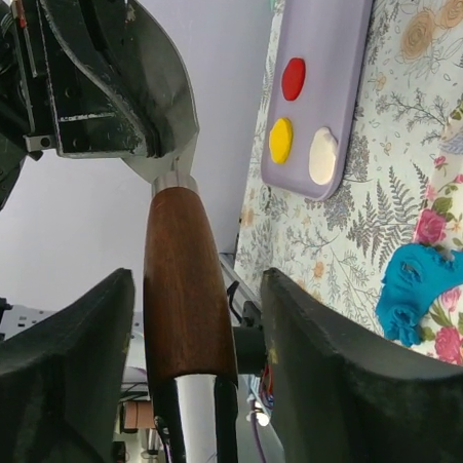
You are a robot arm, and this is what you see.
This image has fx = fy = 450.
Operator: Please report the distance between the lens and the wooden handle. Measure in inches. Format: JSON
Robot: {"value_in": 4.6}
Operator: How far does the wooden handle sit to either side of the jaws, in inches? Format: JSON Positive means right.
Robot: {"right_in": -0.1}
